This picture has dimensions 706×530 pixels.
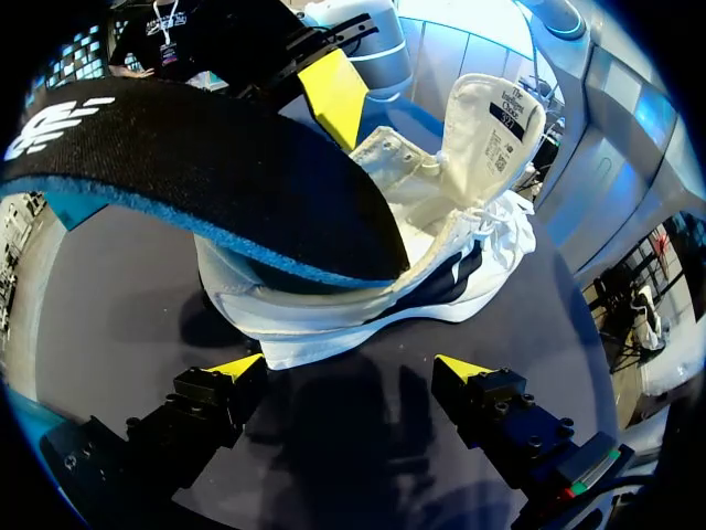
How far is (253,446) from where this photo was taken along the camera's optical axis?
12.4cm

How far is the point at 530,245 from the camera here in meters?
0.144

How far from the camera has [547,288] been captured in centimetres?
20.9

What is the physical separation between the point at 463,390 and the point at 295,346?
0.352ft

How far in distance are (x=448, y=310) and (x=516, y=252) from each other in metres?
0.076

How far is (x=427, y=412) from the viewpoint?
146mm

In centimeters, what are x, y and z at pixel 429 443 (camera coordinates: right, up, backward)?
(5.9, -13.0, -13.2)

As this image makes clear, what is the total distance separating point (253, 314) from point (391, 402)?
117mm

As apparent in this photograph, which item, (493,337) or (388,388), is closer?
(388,388)

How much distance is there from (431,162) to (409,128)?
13.33 inches

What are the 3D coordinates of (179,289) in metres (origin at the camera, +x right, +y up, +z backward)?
(-0.170, -0.019, -0.185)

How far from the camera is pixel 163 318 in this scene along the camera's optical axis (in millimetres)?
168

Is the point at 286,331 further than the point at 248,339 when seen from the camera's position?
No

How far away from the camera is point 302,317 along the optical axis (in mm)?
107

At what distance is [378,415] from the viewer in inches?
5.70

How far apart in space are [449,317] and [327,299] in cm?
12.0

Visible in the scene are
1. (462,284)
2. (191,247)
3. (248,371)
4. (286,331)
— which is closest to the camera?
(248,371)

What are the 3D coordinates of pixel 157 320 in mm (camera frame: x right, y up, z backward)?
(-189, -49, -166)

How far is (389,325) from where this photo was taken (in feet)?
0.599

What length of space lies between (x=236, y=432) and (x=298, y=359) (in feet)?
0.290

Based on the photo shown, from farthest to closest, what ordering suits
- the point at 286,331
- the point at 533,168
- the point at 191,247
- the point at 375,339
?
the point at 533,168, the point at 191,247, the point at 375,339, the point at 286,331

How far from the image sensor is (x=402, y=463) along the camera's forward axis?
0.124 metres

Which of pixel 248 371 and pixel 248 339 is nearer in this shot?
pixel 248 371
